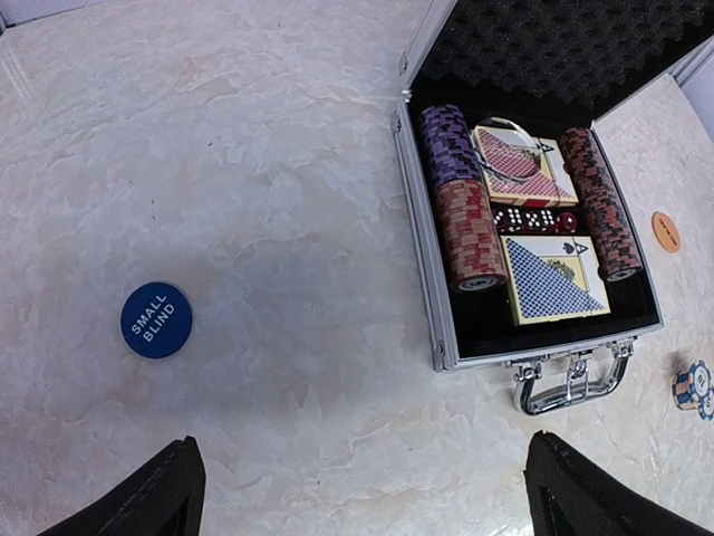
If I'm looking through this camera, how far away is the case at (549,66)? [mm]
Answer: Close to 265 millimetres.
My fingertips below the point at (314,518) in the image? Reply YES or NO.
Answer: NO.
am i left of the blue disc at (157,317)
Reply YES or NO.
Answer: NO.
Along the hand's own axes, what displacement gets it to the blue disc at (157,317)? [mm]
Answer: You'd move 126 millimetres to the left, 39 millimetres down and 126 millimetres forward.
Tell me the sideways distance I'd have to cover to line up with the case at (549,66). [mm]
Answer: About 155 millimetres to the right.
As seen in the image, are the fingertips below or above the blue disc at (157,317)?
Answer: The fingertips appear below the blue disc at (157,317) in the image.
